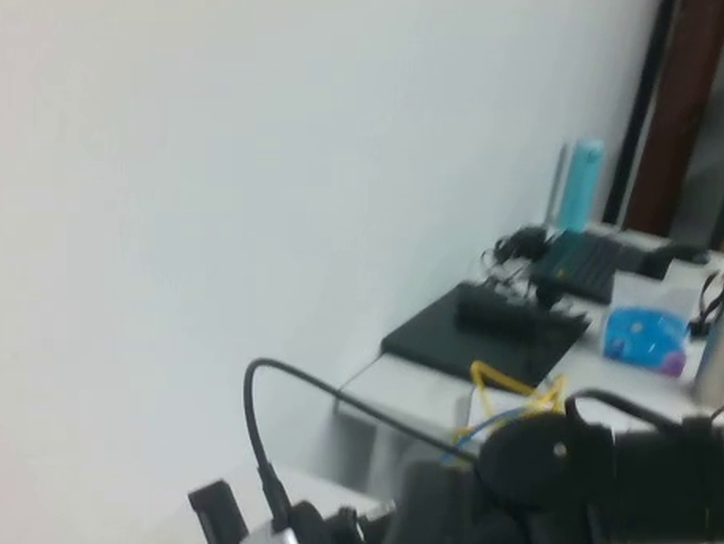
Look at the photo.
<question>Estimate the real-world distance between the point at 82,362 and the point at 716,478.
Options: 54.3 centimeters | 82.8 centimeters</question>
<answer>54.3 centimeters</answer>
<question>What distance separates the point at 283,144 from the camera?
Options: 209.4 centimeters | 101.3 centimeters</question>
<answer>101.3 centimeters</answer>
<question>How far apart are the point at 426,320 and the point at 283,144 in real space, point to point?
Options: 122.9 centimeters | 226.7 centimeters | 418.2 centimeters | 66.6 centimeters</question>
<answer>66.6 centimeters</answer>
<question>Which object, the point at 426,320 or the point at 716,478, has more distance to the camera?
Options: the point at 716,478 | the point at 426,320</question>
<answer>the point at 426,320</answer>
<question>Depth to the point at 82,362, please.
Options: 388.9 centimeters | 36.5 centimeters | 176.8 centimeters | 80.4 centimeters</question>
<answer>80.4 centimeters</answer>
<question>Tell me the distance from the viewpoint to the point at 203,399.
Options: 49.5 centimeters | 100.8 centimeters | 24.3 centimeters | 205.4 centimeters</question>
<answer>100.8 centimeters</answer>
<question>Between the point at 693,211 and the point at 395,35, what's closest to the camera?
Options: the point at 693,211 | the point at 395,35</question>
<answer>the point at 395,35</answer>
